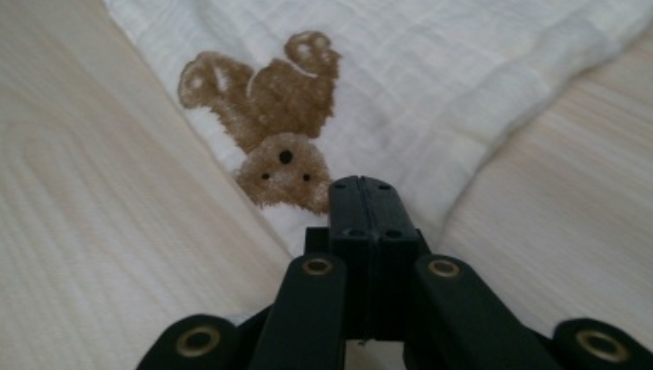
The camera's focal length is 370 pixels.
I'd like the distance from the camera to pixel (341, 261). Pixel (341, 261) lies at roughly 0.070 m from the camera.
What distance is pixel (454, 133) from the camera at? The scene depth at pixel (454, 133) is 0.124 m.
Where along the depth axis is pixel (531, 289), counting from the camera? The camera is separated from pixel (531, 289) by 0.103 m.
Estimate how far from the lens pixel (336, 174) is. The distance from the camera to pixel (336, 174) is 0.118 m.
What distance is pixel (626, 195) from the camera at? The camera sees pixel (626, 195) at a depth of 0.110 m.
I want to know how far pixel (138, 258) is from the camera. The distance between the camera and pixel (138, 258) comes out to 0.118 m.
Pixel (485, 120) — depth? In this image, the depth of pixel (485, 120) is roughly 0.125 m.
